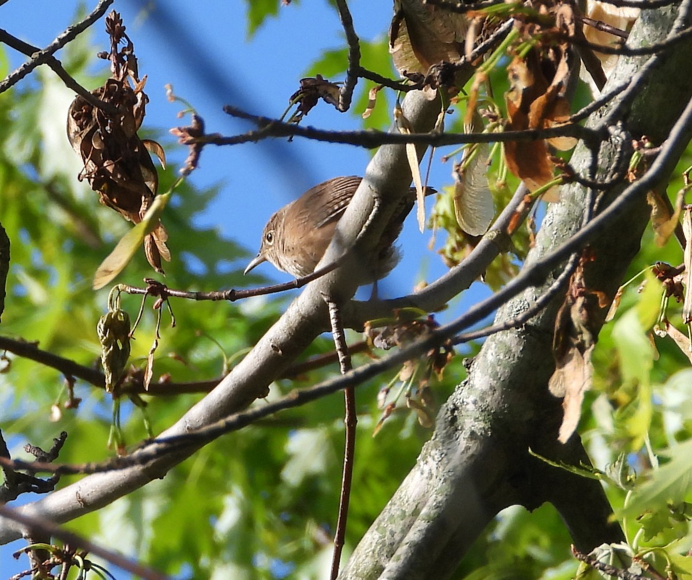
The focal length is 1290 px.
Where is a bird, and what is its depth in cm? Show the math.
Pixel: (318, 228)
Edge pixels: (262, 241), (435, 192)
Span in pixels = sqrt((435 - 262)^2 + (241 - 192)^2) = 180 px
True span: about 9.0 cm
Depth = focal length * true span / span in pixels = 1290 * 9.0 / 180 = 64.5 cm
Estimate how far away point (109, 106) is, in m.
0.429
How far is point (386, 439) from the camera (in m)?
0.784
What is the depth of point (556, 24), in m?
0.342
